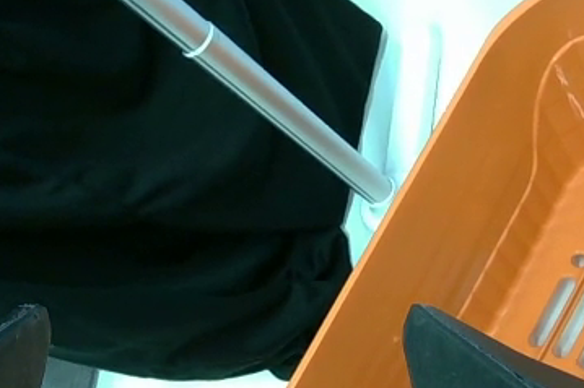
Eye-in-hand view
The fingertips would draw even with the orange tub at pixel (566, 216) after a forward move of 202mm.
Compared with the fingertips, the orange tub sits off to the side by 228mm right.
